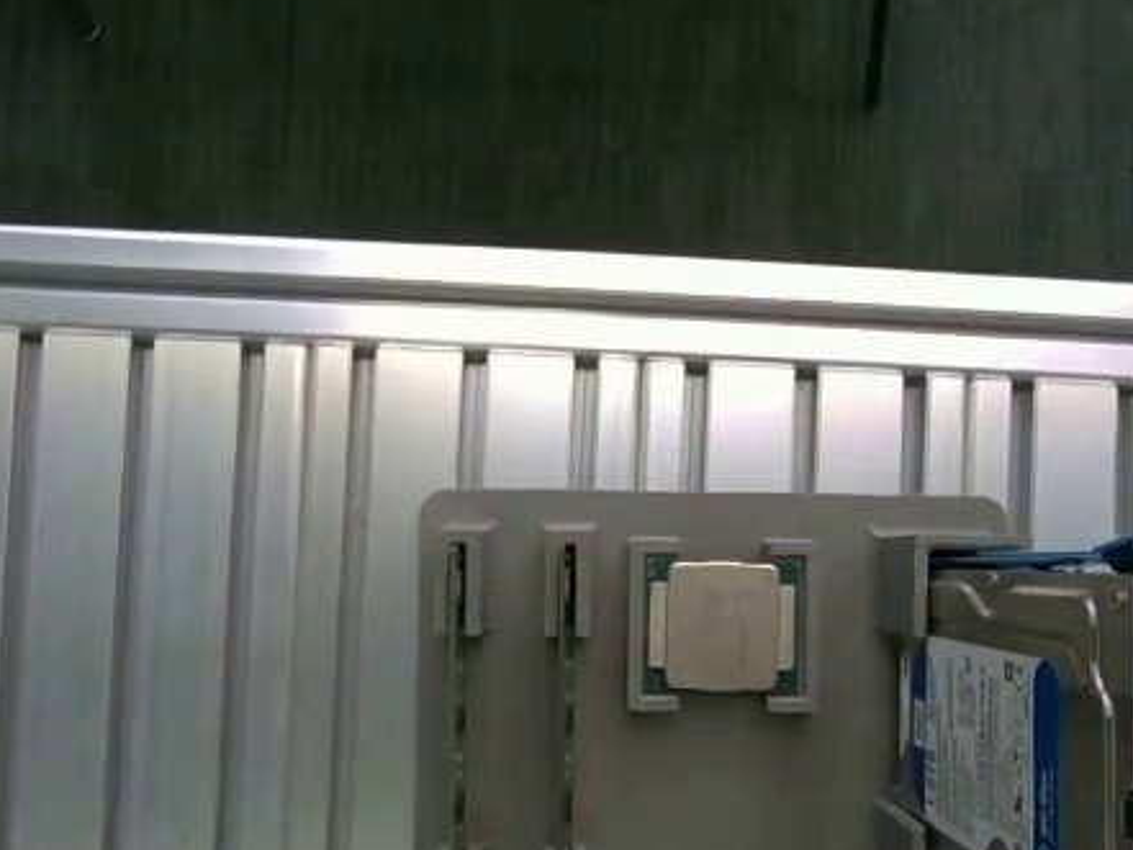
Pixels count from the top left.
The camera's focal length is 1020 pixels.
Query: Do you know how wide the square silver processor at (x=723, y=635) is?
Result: 1.5 inches
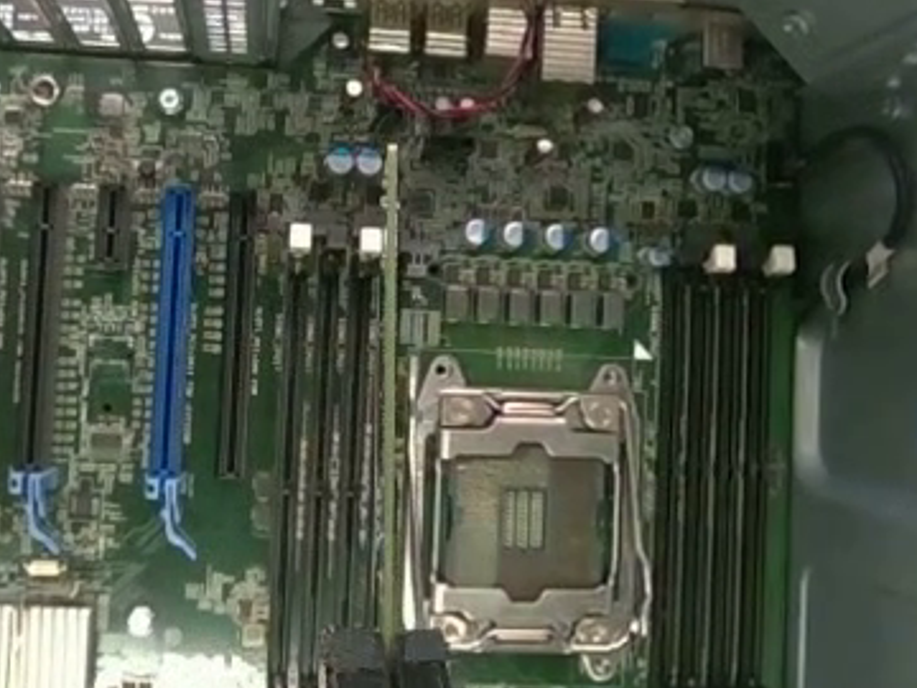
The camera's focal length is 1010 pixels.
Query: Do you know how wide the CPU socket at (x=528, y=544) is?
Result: 2.9 inches
